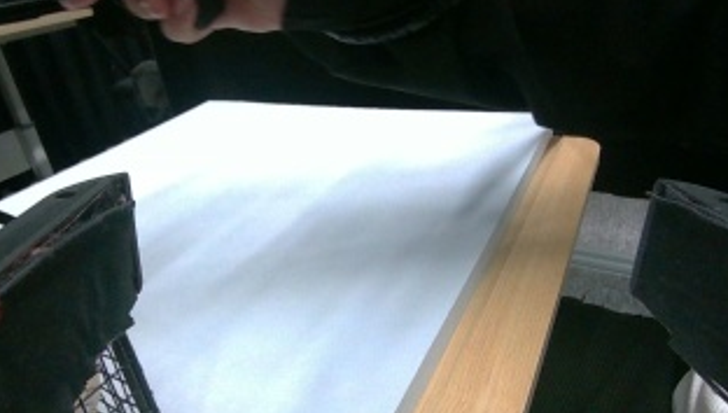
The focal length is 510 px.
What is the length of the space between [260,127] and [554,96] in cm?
42.4

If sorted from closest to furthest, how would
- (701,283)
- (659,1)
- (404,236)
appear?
(701,283) → (659,1) → (404,236)

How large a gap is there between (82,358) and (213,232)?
35.0cm

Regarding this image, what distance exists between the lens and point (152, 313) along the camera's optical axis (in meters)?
0.33

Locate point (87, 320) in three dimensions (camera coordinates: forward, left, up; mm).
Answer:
(74, 41, -17)

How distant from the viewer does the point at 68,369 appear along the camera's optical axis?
0.07 m

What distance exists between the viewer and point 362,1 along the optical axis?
0.810 feet

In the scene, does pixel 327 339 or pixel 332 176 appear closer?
pixel 327 339

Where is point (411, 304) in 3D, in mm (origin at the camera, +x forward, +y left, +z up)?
(311, -28, -59)

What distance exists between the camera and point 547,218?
414mm

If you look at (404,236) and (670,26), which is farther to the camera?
(404,236)

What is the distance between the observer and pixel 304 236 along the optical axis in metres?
0.39

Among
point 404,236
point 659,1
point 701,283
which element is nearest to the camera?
point 701,283

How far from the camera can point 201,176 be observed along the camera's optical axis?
517mm

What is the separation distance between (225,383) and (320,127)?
38.9 centimetres

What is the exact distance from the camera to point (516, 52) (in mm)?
268

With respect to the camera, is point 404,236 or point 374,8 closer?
point 374,8

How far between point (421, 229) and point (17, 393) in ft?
1.09

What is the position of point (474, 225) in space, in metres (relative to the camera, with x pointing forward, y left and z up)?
(0.381, -0.081, -0.013)

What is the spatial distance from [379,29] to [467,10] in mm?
48

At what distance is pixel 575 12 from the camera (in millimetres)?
256

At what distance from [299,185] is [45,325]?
1.341 feet

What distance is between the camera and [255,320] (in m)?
0.31
